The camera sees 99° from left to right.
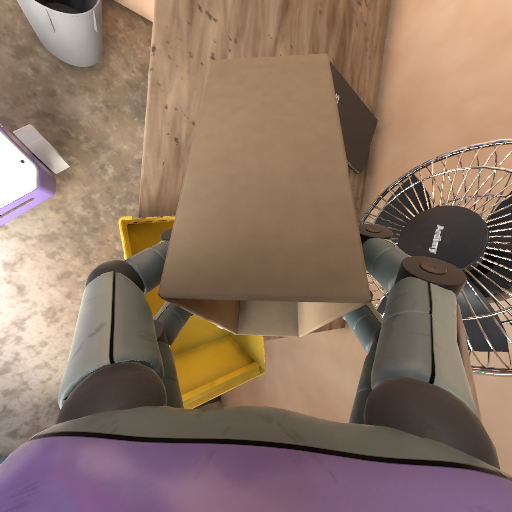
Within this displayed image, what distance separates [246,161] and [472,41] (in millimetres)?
654

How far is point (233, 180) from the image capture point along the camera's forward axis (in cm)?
7.8

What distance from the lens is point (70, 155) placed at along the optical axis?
32.88 inches

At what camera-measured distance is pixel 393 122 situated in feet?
1.75

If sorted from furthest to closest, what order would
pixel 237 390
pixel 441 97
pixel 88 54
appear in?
1. pixel 237 390
2. pixel 88 54
3. pixel 441 97

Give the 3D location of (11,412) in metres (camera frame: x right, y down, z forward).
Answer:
(-0.938, 0.601, 0.830)

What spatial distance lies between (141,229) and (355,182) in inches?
20.22

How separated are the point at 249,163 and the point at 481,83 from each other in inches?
23.59

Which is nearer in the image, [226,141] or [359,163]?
[226,141]

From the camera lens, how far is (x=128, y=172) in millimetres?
936

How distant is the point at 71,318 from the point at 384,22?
142.3cm

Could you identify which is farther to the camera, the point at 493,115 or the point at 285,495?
the point at 493,115

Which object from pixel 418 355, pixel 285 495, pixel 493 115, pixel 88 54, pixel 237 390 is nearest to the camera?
pixel 285 495

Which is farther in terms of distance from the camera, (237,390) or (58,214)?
(237,390)

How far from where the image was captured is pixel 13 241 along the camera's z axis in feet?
2.57

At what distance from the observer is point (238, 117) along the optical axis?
92 millimetres

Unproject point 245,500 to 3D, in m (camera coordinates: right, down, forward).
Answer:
(-0.001, 0.026, 0.023)

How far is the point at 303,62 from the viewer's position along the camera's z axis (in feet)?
0.35

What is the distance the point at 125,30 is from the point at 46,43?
0.30 meters

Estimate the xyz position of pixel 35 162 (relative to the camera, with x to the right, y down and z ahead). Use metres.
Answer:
(-0.634, -0.269, 0.622)

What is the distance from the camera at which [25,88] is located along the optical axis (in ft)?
2.48

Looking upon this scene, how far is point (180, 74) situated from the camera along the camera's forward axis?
12.96 inches

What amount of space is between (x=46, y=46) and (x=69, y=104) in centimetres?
17.1
